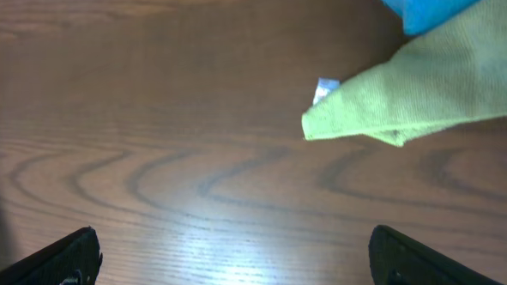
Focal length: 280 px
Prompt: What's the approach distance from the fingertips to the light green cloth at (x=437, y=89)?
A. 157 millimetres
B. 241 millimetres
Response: A. 157 millimetres

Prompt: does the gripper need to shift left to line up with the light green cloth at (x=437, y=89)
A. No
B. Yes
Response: A. No

